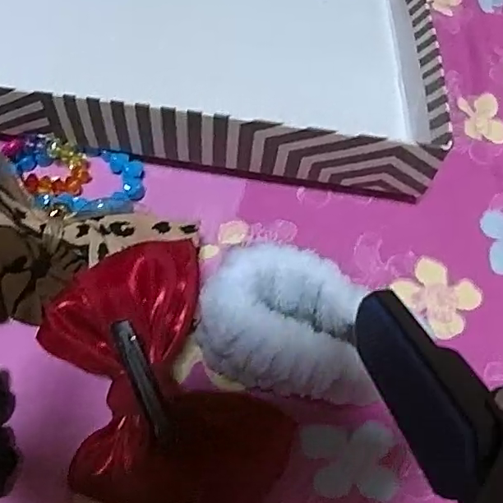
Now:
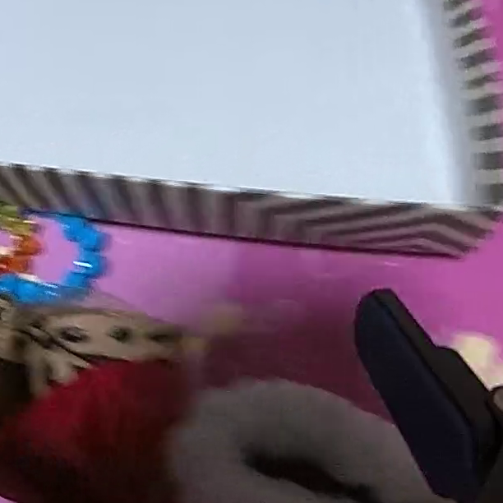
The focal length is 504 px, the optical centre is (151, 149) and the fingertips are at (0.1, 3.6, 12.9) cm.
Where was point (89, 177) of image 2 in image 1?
[141, 107]
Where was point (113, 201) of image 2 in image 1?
[157, 133]
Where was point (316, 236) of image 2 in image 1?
[307, 168]
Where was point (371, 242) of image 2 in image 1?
[348, 176]
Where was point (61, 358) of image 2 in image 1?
[114, 242]
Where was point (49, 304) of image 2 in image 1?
[100, 210]
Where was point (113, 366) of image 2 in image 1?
[158, 243]
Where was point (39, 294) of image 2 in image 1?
[90, 206]
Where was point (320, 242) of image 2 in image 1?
[310, 177]
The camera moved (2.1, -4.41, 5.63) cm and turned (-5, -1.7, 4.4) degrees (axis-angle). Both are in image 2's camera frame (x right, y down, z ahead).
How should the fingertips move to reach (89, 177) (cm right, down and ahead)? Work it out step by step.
Same point in image 1: (141, 107)
Lens distortion: small
With the camera's turn undone = (141, 107) rotated by (5, 1.7, -4.4) degrees = (151, 63)
Shift in y = 63 - 177 = -114 px
Pixels from centre = 63 - 149 = -86 px
Depth = (focal length × move down - pixels from centre × move ahead) / shift = (504 × (-4.41) - (-86) × 5.63) / (-114) = (-2222.64 - (-484.18)) / (-114) = -1738.46 / (-114) = 15.2 cm
Right of the camera = (x - centre x) × depth / focal length = (89 - 151) × 15.2 / 504 = -1.9 cm
Down from the camera = (y - centre y) × depth / focal length = (177 - 149) × 15.2 / 504 = 0.8 cm
Offset = (right, down, depth) - fingertips = (-1.9, 0.8, 15.2) - (0.1, 3.6, 12.9) = (-2.0, -2.8, 2.3) cm
Between the fingers? no
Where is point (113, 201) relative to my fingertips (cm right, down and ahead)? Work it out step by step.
Same point in image 1: (157, 133)
Lens distortion: small
With the camera's turn undone = (157, 133) rotated by (5, 1.7, -4.4) degrees = (169, 88)
Shift in y = 88 - 201 = -113 px
Pixels from centre = 88 - 149 = -61 px
Depth = (focal length × move down - pixels from centre × move ahead) / shift = (504 × (-4.41) - (-61) × 5.63) / (-113) = (-2222.64 - (-343.43)) / (-113) = -1879.21 / (-113) = 16.6 cm
Right of the camera = (x - centre x) × depth / focal length = (113 - 151) × 16.6 / 504 = -1.3 cm
Down from the camera = (y - centre y) × depth / focal length = (201 - 149) × 16.6 / 504 = 1.7 cm
Offset = (right, down, depth) - fingertips = (-1.3, 1.7, 16.6) - (0.1, 3.6, 12.9) = (-1.4, -1.9, 3.7) cm
Between the fingers? no
